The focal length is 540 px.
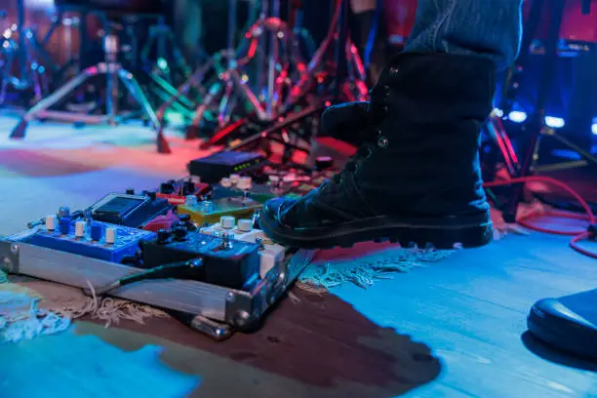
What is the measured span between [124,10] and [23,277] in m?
2.03

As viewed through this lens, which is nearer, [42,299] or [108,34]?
[42,299]

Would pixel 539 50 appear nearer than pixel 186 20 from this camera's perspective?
Yes

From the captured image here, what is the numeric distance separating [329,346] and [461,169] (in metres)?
0.34

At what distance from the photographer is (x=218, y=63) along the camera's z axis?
3.62 m

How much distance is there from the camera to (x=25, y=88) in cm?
434

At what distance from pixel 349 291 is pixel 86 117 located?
2359 mm

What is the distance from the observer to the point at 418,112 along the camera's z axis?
2.68 ft

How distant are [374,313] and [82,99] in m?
3.90

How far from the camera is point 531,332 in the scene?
840mm

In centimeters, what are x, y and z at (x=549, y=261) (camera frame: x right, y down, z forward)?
(57, 14, 123)

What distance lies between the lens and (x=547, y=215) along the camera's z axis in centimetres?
169

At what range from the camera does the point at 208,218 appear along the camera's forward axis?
3.56 feet

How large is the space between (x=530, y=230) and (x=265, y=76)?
235 centimetres

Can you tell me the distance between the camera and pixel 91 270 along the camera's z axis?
87 cm

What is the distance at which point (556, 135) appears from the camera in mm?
1676

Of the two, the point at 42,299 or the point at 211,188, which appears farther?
the point at 211,188

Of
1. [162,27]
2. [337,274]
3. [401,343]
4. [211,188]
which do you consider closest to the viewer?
[401,343]

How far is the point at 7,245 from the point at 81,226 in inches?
5.5

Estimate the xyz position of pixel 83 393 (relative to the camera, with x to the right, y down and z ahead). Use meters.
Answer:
(-0.25, 0.22, 0.63)

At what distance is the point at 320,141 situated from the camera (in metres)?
2.23

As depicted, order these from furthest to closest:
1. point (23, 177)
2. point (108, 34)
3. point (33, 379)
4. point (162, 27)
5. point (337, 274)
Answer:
point (162, 27) → point (108, 34) → point (23, 177) → point (337, 274) → point (33, 379)

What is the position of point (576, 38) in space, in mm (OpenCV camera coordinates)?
(847, -490, 1660)
